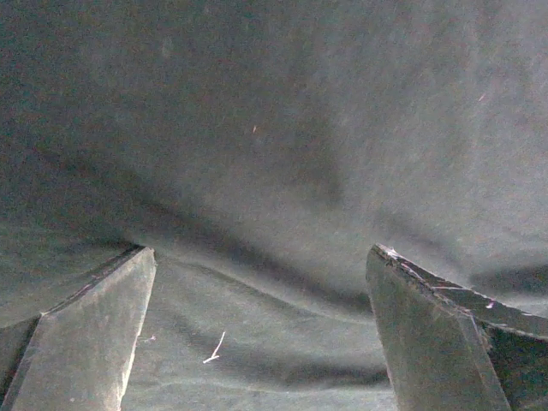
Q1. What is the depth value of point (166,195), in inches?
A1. 5

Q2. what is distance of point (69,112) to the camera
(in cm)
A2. 11

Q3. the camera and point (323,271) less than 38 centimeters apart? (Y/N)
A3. Y

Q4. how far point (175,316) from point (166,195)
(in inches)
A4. 3

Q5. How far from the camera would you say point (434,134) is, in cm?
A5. 17

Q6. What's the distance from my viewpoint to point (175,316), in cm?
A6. 17

